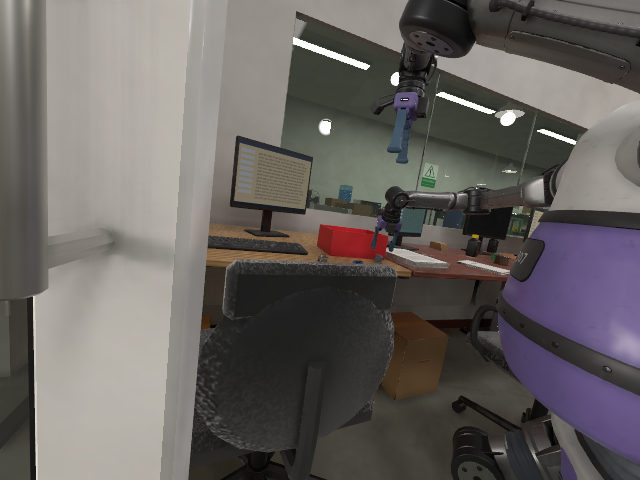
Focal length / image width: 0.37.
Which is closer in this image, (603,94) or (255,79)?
(255,79)

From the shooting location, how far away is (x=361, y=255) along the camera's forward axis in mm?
1098

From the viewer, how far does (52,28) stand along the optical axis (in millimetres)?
128

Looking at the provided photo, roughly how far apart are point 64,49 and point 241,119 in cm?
151.8

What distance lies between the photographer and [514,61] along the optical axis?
2029 mm

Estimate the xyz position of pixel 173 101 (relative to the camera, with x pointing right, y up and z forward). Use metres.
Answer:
(-0.082, 0.077, 0.141)

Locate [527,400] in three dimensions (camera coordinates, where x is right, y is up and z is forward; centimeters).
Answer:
(120.5, -93.2, 147.6)

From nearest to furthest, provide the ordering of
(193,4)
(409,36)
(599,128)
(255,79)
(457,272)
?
1. (193,4)
2. (409,36)
3. (599,128)
4. (457,272)
5. (255,79)

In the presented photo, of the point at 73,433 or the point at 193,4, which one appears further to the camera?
the point at 73,433

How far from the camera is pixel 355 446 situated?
40.73 inches

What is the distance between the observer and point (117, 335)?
0.157 metres

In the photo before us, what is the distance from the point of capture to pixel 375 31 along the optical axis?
64.45 inches

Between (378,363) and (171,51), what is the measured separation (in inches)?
22.77

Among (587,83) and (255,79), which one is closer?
(255,79)

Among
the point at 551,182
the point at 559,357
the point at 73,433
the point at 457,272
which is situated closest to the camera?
the point at 73,433

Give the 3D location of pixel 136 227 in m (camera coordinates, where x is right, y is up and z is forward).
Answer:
(-0.108, 0.007, 0.149)

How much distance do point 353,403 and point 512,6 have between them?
64.2cm

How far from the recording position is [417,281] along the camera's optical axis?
2018 mm

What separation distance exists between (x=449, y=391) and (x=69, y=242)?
71.21 inches

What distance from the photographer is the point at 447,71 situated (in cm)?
185.4

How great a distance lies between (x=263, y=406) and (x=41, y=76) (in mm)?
499

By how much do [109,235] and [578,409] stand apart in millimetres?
566

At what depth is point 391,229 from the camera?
0.944 m
